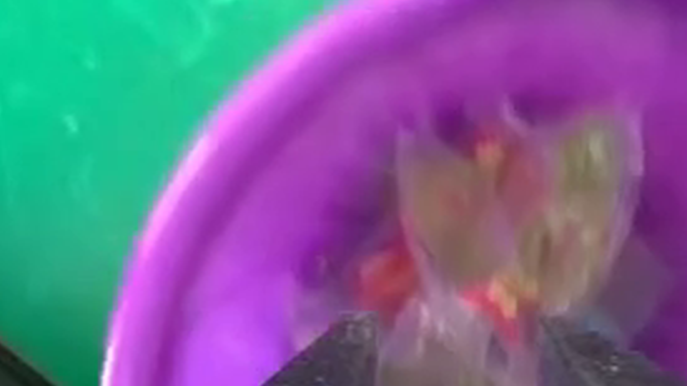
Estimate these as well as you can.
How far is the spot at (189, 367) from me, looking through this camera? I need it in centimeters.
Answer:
14
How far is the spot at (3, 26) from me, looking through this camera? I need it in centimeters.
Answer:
26
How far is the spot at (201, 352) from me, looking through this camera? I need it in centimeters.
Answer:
14
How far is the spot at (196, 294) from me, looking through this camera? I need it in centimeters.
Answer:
14
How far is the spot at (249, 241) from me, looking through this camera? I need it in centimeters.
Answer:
15
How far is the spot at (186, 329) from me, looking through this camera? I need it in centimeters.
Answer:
14
